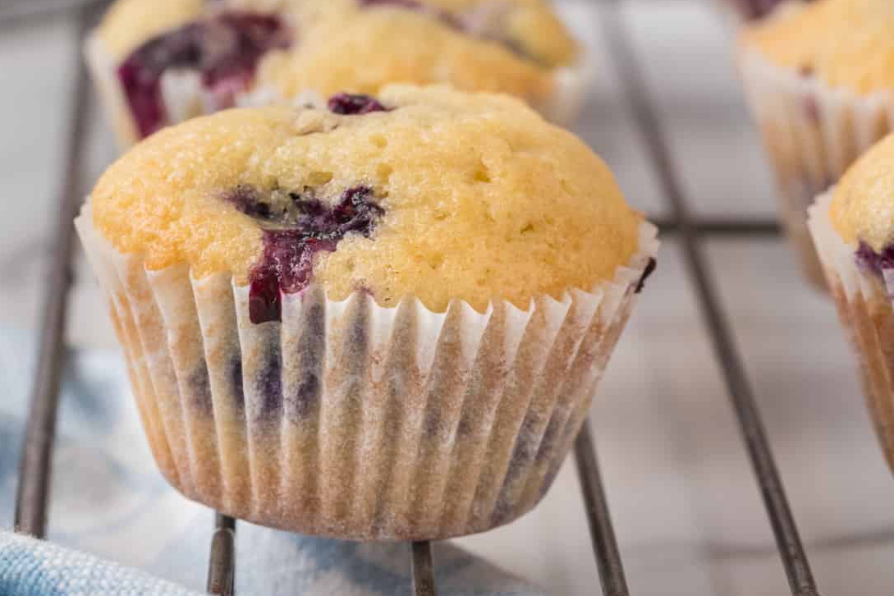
depth check: the white paper muffin liner @ column 361, row 394 vs the blurred muffin in background @ column 326, row 34, which is farther the blurred muffin in background
More than 90 centimeters between the camera and the blueberry muffin @ column 367, row 307? Return a boolean. false
Estimate how far from the lens the spot at column 373, row 502 is. (Unit: centimeters) around 36.8 centimeters
Give the 3D distance separating the blueberry muffin @ column 367, row 307 and the white paper muffin liner @ column 361, row 394. (Unit: centimeters) around 1.5 centimeters
Range to the spot at column 881, row 558, in centimeters? around 38.8 centimeters
how about the spot at column 82, row 584, is it farther than 10 centimeters from the camera
Return a boolean. true
Could you work out the distance between the spot at column 881, row 558 and the blurred muffin in background @ column 326, row 34, in centimeters? around 11.1 centimeters
